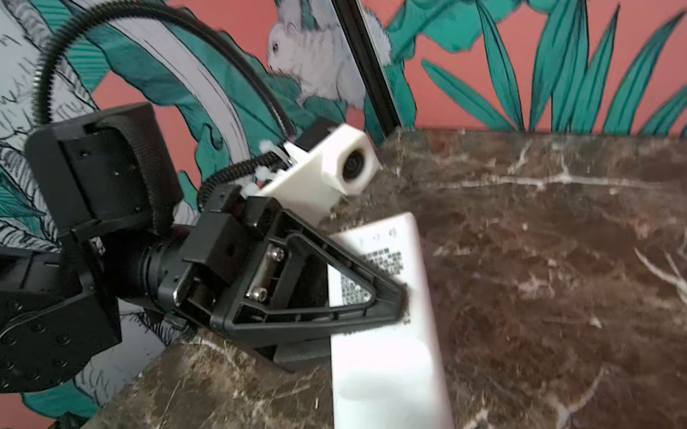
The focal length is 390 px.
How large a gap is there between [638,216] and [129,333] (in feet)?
2.200

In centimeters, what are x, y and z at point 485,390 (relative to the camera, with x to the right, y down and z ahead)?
(11.9, 14.0, 32.4)

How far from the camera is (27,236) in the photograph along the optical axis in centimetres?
49.6

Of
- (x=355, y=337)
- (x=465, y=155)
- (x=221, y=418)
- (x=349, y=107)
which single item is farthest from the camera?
(x=349, y=107)

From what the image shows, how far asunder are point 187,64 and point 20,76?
0.644 ft

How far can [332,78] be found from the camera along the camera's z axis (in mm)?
743

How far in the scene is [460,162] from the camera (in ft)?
1.949

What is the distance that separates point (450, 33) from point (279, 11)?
0.277 metres

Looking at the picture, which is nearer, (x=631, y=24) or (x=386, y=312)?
(x=386, y=312)

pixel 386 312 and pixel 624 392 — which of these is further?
pixel 624 392

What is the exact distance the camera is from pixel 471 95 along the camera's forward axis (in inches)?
25.96

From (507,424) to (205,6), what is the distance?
617 mm

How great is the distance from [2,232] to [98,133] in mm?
400

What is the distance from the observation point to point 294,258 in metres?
0.199

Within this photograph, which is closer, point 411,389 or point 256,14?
point 411,389

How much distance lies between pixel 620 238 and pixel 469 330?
0.168m

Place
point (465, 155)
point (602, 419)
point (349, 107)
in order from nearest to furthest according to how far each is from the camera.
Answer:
1. point (602, 419)
2. point (465, 155)
3. point (349, 107)

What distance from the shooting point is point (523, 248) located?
1.380 feet

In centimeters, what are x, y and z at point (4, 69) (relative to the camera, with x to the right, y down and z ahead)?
(-39.1, -15.5, 46.1)

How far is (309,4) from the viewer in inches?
27.23

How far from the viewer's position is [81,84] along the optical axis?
0.507 metres

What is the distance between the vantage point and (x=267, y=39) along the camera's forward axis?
0.653 metres

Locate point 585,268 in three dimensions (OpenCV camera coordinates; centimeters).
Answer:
(22.9, 4.9, 36.8)
